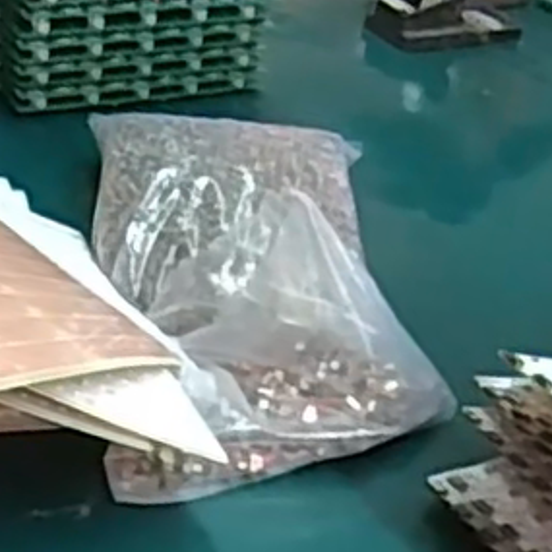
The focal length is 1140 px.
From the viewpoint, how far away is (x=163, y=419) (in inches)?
21.15

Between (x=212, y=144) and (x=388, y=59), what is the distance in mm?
512

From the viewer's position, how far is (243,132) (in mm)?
776

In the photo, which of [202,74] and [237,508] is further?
[202,74]

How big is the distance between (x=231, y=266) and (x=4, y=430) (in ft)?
0.545

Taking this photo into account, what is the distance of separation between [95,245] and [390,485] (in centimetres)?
23.3

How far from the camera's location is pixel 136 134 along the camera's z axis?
775 mm

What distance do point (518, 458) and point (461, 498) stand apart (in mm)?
37

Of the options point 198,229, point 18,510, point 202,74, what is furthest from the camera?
point 202,74

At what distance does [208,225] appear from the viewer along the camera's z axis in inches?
27.10

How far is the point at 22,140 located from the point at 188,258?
308 millimetres

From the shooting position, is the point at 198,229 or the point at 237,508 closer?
the point at 237,508

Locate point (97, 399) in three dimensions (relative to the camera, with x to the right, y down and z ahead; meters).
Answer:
(-0.080, 0.056, 0.506)

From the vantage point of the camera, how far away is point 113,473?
0.558 meters

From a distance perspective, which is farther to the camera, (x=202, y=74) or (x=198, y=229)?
(x=202, y=74)

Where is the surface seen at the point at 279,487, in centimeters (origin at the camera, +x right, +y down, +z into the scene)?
(0.1, 10.9, 59.6)

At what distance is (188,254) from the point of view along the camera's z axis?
2.222 ft

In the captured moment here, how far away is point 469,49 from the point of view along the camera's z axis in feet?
4.242

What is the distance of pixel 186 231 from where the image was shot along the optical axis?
68.9 centimetres

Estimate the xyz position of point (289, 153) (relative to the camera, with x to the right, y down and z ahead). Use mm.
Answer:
(8, -81, 759)

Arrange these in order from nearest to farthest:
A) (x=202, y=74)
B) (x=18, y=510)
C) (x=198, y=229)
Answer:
(x=18, y=510) → (x=198, y=229) → (x=202, y=74)

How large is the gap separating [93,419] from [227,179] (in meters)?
0.253

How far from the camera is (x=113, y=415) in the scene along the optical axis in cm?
51.0
